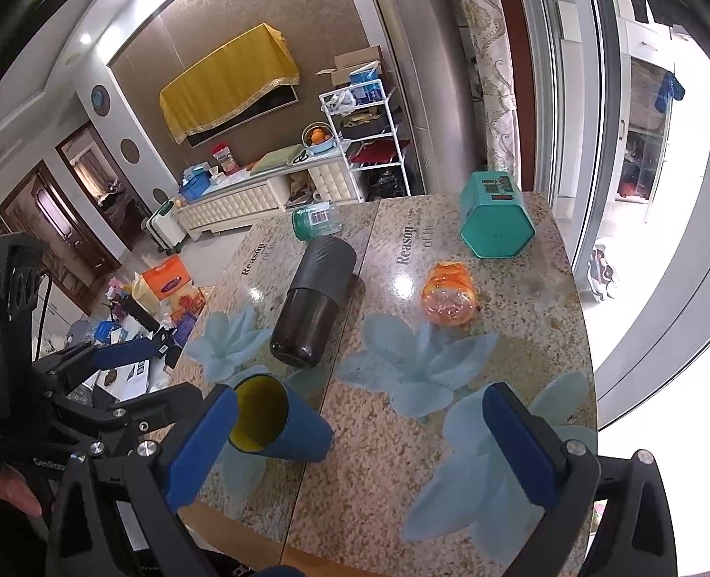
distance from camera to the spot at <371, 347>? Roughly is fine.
0.4 meters
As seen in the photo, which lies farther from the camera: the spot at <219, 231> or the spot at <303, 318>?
the spot at <219, 231>
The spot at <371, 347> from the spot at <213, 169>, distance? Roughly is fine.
2.3 meters
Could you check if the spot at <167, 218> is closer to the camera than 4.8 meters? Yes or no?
yes
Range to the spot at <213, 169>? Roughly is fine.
2.1 meters
